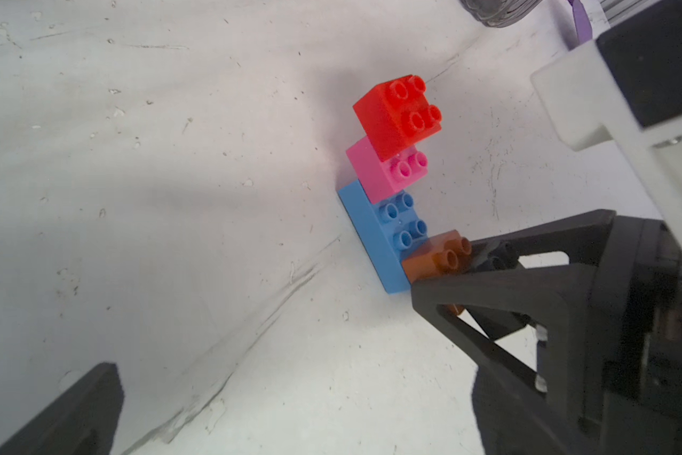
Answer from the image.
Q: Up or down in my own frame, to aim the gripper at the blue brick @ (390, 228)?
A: down
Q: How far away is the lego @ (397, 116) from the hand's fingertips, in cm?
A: 12.3
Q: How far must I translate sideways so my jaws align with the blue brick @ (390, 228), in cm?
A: right 4.9
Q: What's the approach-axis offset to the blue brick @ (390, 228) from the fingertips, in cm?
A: 10.5
